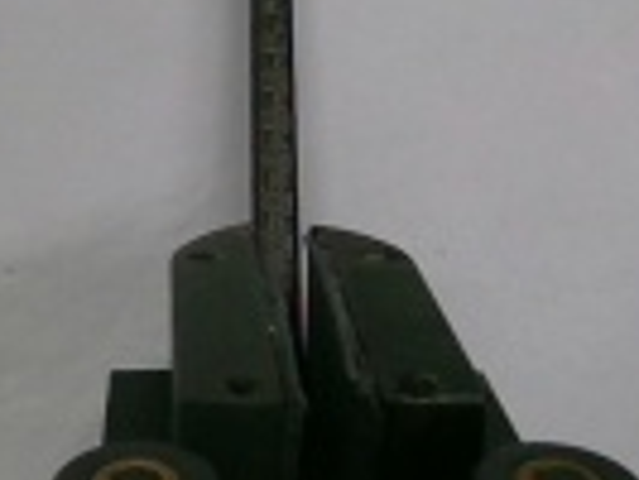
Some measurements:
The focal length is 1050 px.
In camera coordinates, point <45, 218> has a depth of 117 millimeters.
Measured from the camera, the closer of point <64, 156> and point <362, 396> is point <362, 396>.
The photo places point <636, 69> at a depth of 144 millimeters.
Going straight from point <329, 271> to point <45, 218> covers 40 millimeters.
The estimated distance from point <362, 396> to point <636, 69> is 82 millimeters.
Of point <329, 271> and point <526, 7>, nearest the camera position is point <329, 271>.
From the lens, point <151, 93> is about 125 millimeters away.
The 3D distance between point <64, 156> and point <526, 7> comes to 64 millimeters.
